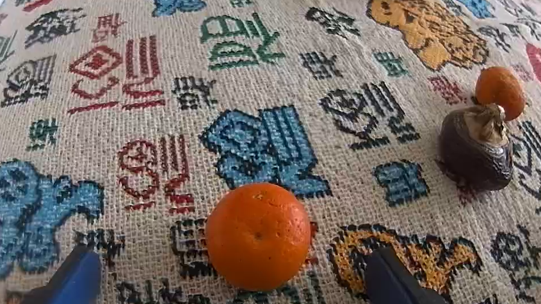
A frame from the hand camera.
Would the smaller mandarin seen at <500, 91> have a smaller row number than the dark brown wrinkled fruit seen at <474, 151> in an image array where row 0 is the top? Yes
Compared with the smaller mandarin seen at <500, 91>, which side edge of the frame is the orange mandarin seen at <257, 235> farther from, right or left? Right
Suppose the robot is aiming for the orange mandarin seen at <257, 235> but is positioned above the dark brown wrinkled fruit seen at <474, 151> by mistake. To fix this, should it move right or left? Left
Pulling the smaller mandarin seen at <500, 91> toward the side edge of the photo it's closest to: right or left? Right
